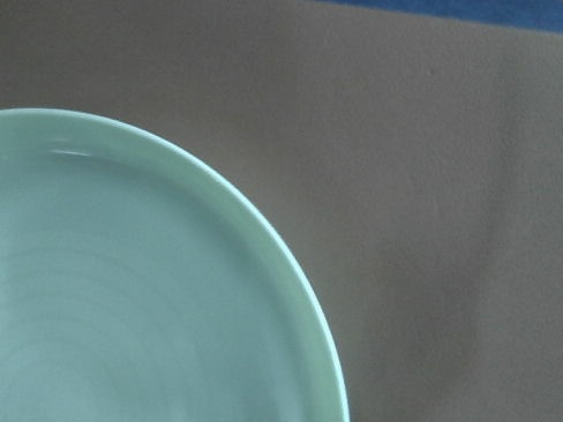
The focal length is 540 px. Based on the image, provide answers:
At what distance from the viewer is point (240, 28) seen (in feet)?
0.544

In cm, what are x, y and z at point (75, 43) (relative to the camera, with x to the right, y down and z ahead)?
(-6.7, -5.5, 17.2)

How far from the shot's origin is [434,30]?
0.529 feet

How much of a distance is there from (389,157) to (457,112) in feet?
0.078

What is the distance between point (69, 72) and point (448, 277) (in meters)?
0.136

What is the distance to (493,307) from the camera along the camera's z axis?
16.2 cm

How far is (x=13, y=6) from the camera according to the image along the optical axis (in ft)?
0.573

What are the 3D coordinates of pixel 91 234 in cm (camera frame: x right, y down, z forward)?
(-6.1, 0.8, 17.3)

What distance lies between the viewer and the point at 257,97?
0.542 ft

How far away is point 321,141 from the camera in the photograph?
0.163 metres

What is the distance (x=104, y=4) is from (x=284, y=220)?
92mm

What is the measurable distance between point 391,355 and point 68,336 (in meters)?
0.103

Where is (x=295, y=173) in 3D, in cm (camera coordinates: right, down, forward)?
(0.4, -1.2, 16.5)

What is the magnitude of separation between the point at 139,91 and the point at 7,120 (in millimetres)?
42

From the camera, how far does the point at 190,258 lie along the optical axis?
0.563ft

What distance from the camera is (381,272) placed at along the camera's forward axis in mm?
163

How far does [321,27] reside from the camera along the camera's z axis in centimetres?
16.4

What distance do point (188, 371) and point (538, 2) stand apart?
0.511 feet
